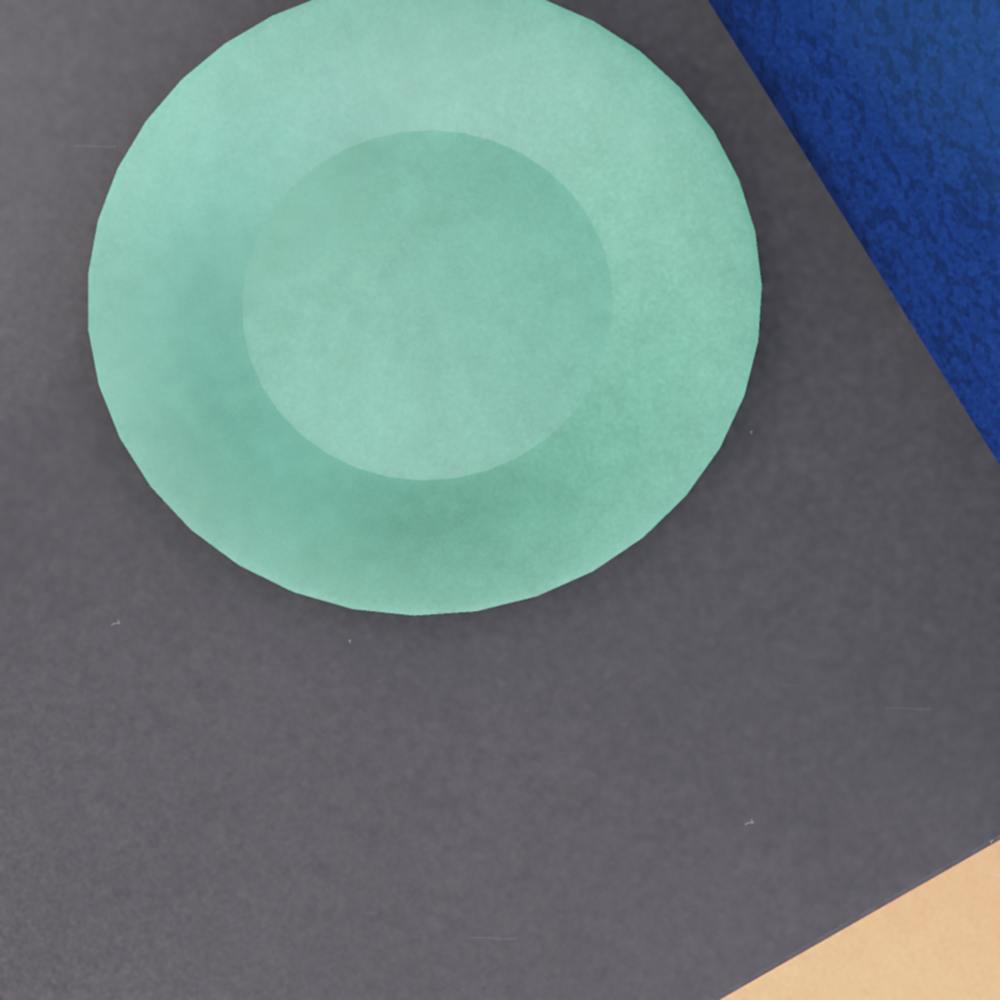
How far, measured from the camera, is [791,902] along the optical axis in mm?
414

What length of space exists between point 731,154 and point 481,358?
12.0 cm

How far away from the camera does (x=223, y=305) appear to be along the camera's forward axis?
0.45m

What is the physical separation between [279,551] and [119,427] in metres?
0.07

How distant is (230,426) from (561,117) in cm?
16.1

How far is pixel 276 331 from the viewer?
45.0 centimetres

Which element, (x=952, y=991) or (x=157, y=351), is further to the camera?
(x=952, y=991)

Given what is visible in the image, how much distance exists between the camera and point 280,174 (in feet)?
1.51

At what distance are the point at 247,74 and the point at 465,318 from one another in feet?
0.38

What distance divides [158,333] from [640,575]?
0.600 feet

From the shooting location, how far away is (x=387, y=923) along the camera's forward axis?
1.351ft

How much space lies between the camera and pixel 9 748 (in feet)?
1.39

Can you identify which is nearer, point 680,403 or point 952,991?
point 680,403

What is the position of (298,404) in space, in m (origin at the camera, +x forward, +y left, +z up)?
(0.444, 0.069, 0.033)

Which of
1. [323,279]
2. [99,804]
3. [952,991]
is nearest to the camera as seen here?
[99,804]

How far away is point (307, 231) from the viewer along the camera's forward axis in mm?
458

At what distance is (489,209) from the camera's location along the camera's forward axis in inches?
18.11

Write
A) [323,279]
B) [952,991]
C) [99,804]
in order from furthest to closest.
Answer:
[952,991] → [323,279] → [99,804]

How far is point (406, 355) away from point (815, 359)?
14.3 cm

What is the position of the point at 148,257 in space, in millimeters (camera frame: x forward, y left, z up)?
(443, 120, 83)

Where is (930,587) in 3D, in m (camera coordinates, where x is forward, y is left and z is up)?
(0.436, -0.145, -0.029)

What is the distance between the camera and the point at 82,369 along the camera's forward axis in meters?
0.45
